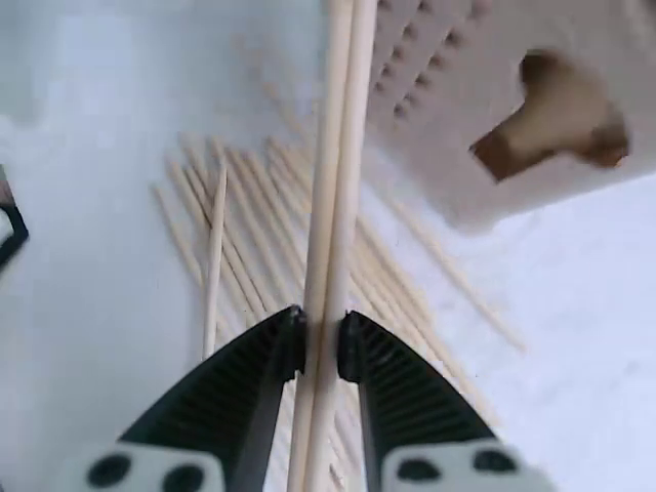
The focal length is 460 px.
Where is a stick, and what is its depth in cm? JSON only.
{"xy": [434, 246], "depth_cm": 28.3}
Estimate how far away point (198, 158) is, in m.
0.251
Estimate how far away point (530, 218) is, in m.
0.305
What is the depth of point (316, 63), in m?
0.284
